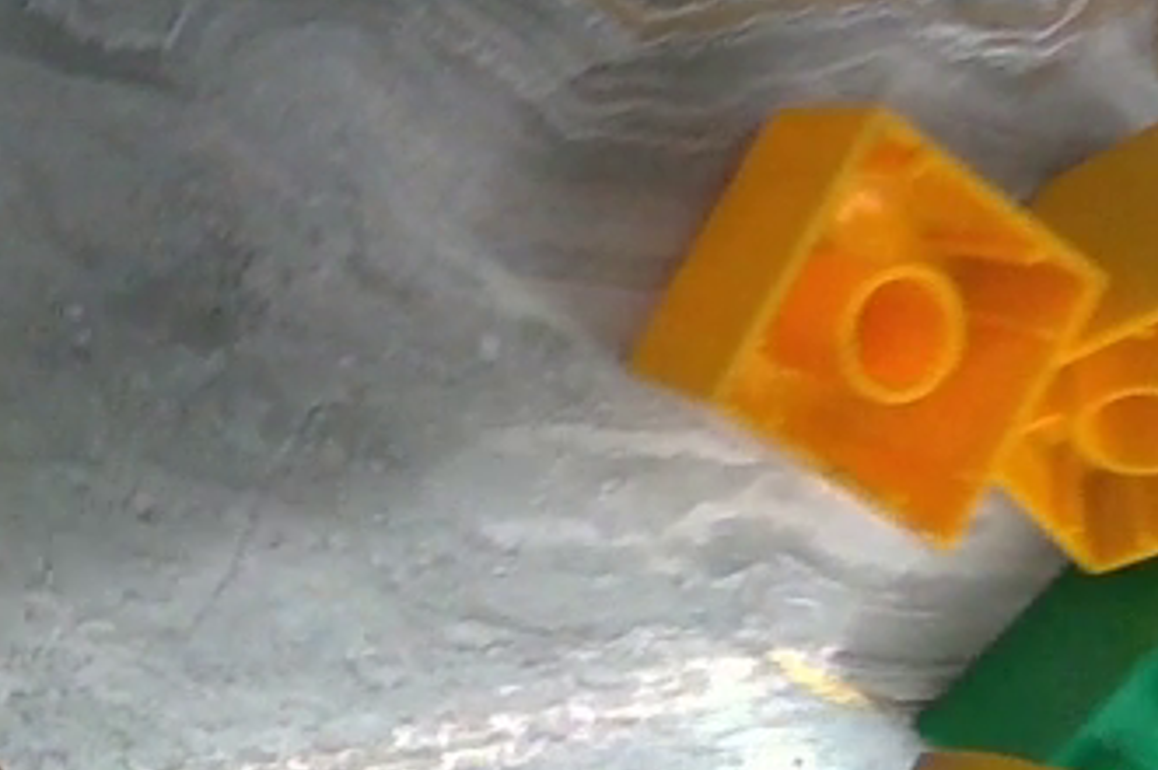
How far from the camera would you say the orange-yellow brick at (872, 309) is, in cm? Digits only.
13.3
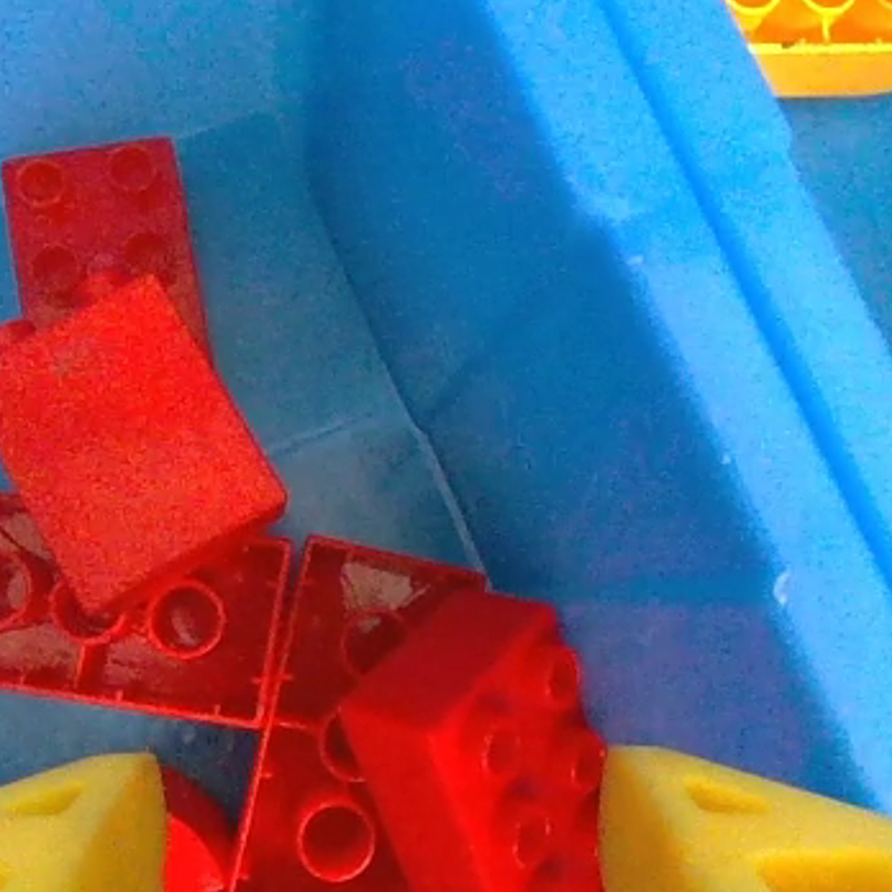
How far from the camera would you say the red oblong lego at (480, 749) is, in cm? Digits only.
13.8
